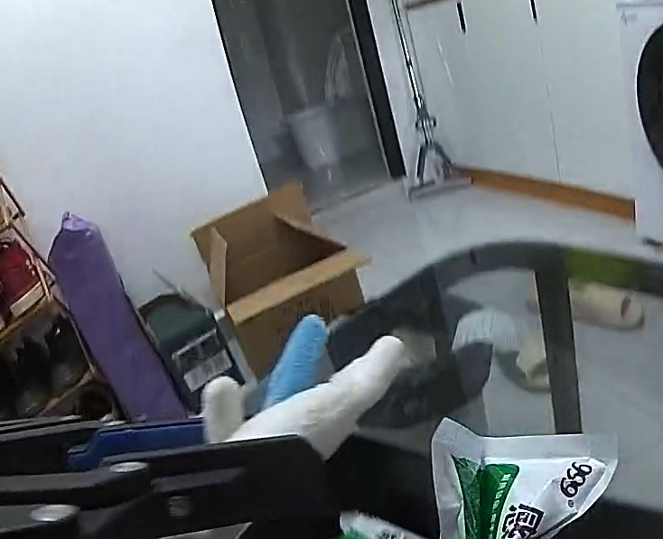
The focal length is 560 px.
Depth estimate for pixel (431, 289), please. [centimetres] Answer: 55.5 centimetres, roughly.
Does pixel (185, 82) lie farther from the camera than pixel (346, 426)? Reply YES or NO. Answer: YES
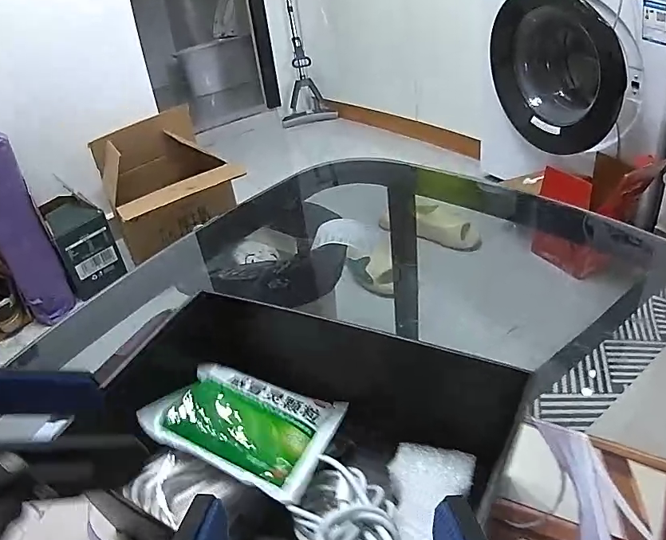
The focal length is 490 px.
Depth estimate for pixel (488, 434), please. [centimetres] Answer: 20.1 centimetres, roughly.
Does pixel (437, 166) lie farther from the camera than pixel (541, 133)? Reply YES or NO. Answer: YES
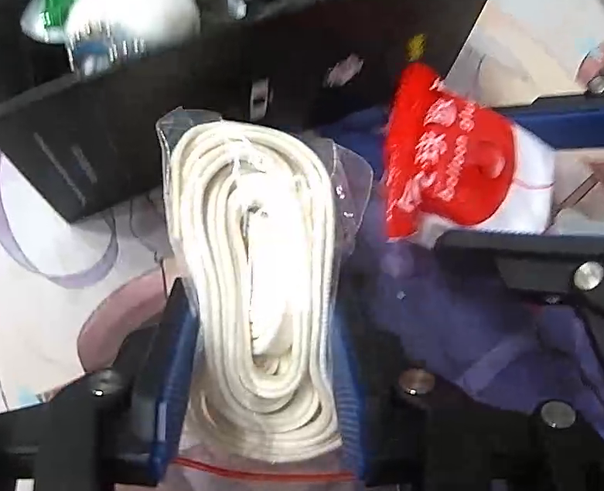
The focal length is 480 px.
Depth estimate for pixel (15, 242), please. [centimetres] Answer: 16.0 centimetres, roughly.
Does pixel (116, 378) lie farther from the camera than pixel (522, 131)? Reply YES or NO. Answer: NO
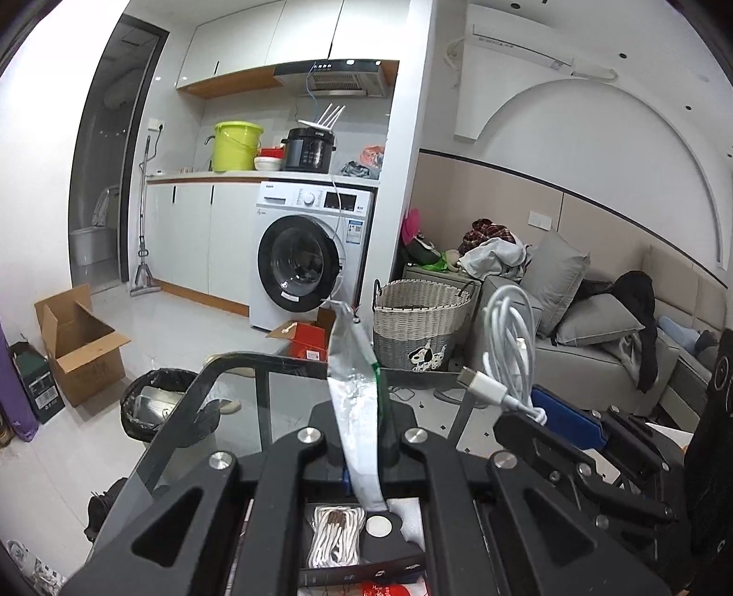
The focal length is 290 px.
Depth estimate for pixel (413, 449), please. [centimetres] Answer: 7.4 centimetres, roughly.
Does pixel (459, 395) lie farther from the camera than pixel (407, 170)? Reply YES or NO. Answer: NO
